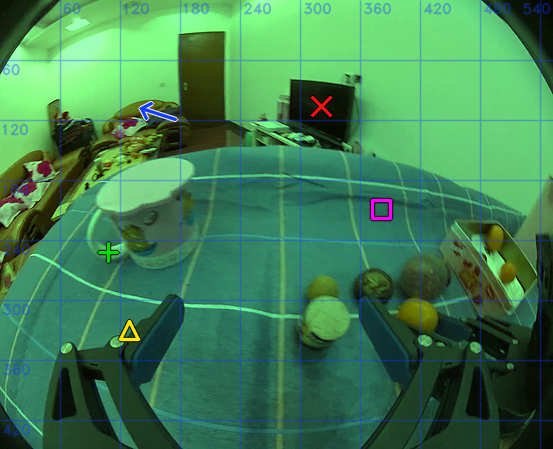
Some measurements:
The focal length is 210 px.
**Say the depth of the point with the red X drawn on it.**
1438 mm

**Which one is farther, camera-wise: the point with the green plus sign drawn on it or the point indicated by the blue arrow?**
the point indicated by the blue arrow

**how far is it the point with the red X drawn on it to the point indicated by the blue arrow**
2941 mm

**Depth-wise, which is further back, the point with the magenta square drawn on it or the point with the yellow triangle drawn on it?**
the point with the magenta square drawn on it

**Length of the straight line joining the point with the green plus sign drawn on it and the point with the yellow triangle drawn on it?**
93 mm

